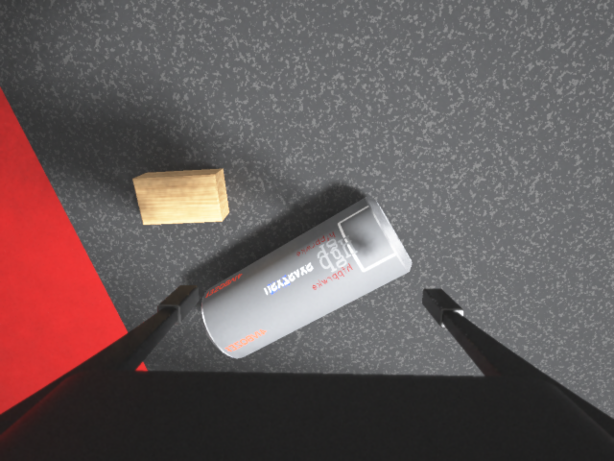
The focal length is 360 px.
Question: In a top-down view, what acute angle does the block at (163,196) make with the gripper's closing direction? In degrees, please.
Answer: 4

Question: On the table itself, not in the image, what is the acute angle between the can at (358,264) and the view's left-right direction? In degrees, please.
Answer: 33

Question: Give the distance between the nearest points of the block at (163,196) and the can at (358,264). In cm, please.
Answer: 3.4

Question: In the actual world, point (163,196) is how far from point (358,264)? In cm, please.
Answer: 12.9

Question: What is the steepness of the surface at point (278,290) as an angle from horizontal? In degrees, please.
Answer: 27

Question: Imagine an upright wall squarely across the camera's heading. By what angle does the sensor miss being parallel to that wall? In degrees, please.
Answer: 69

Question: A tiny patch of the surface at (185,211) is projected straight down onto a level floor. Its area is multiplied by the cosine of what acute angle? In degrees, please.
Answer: 0

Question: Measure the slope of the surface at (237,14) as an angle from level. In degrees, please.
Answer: 0

